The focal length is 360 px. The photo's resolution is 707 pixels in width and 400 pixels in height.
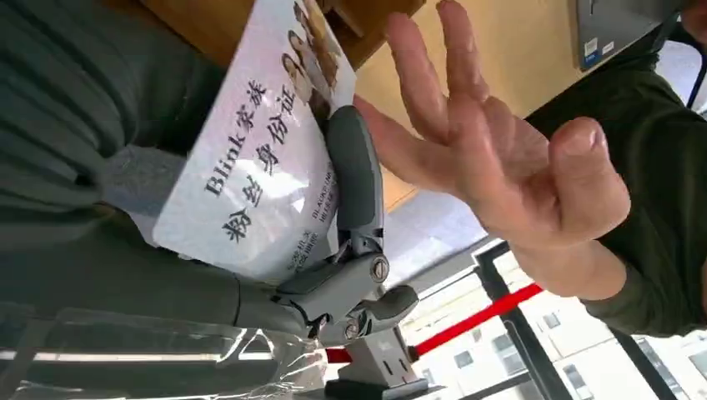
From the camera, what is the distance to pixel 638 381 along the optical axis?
2.48 m

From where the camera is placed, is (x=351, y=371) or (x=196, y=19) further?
(x=351, y=371)

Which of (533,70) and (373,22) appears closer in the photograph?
(373,22)

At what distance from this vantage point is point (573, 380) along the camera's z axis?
270.7cm

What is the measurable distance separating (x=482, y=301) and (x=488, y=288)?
0.591ft

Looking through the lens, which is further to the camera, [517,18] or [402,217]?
[402,217]

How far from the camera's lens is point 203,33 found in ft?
0.83

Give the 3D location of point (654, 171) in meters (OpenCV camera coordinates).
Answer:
(0.533, -0.056, 0.633)

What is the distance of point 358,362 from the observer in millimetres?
1163

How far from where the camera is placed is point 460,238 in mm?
3047

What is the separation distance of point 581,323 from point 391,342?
228.0cm

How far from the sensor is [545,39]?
0.44 metres

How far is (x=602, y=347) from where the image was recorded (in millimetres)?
2668

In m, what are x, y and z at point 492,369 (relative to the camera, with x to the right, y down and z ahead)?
(1.201, 1.454, 3.114)

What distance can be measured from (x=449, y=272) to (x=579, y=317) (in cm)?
106.5

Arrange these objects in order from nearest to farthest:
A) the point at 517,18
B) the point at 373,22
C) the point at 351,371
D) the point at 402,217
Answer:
the point at 373,22 < the point at 517,18 < the point at 351,371 < the point at 402,217

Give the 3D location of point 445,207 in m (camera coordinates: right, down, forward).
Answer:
(0.623, 0.031, 2.460)

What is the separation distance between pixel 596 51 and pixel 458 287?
10.689 feet

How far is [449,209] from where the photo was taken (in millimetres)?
2519

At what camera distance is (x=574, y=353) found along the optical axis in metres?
2.76

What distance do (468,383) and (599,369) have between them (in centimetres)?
102.9

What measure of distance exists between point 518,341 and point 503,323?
0.20 m

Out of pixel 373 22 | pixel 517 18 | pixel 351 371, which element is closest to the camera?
pixel 373 22
